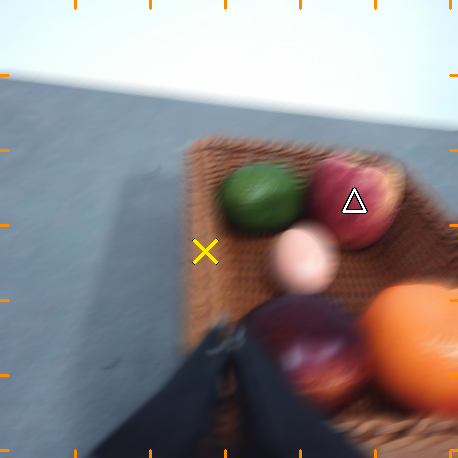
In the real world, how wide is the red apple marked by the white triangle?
6.8 cm.
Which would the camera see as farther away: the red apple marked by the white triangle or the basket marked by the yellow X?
The red apple.
